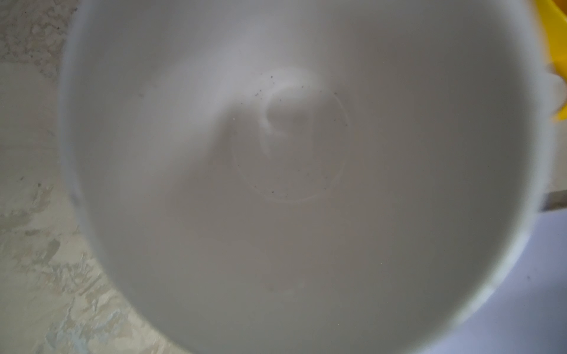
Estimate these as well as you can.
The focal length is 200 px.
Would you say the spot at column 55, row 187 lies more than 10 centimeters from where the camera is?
Yes.
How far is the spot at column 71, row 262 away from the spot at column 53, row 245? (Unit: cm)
Roughly 2.2 centimeters in a straight line.
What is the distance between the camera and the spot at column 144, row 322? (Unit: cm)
That's 17.6 centimeters.
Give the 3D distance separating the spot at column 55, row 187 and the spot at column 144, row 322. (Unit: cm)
Around 14.0 centimeters, point to point.
